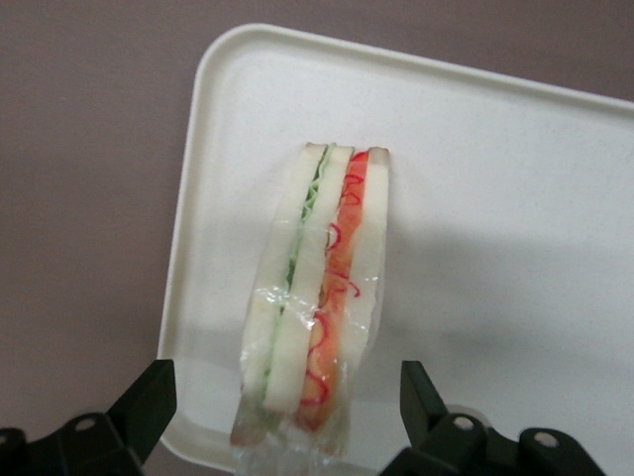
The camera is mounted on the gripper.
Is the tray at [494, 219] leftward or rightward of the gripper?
right
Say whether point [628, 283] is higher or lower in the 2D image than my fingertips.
higher
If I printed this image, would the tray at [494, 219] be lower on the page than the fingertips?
no
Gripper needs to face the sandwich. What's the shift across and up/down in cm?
1.0 right; 3.4 up
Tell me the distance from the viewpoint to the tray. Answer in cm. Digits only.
21.3
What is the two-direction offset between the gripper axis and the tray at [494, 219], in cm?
11.0 right; 5.6 up
